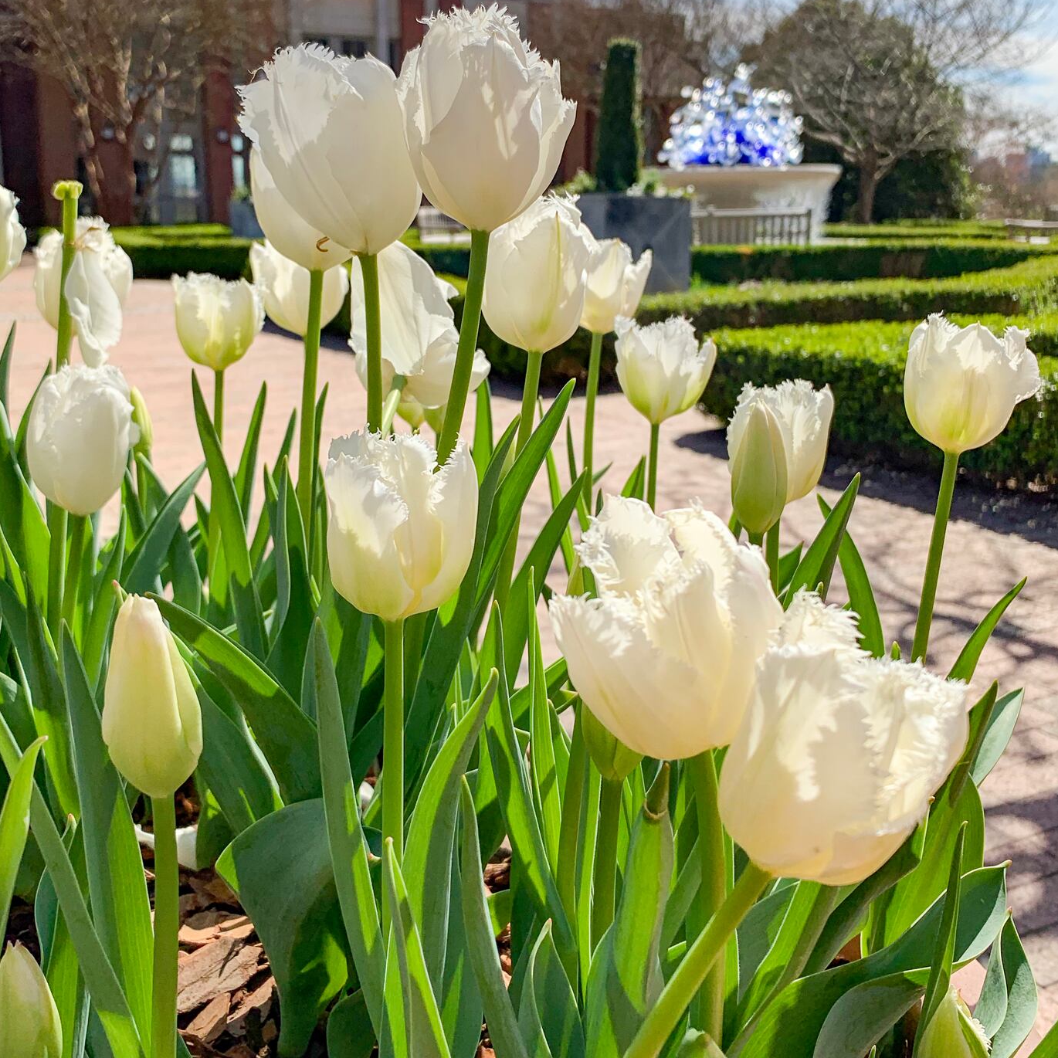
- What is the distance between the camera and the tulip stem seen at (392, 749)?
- It's 68 centimeters away.
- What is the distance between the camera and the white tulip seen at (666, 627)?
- It's 65 centimeters away.
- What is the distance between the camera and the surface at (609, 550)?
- It's 65 centimeters away.
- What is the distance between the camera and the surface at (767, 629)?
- It's 65 centimeters away.
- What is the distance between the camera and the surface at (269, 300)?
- It's 74 centimeters away.
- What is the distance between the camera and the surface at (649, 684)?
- It's 65 centimeters away.
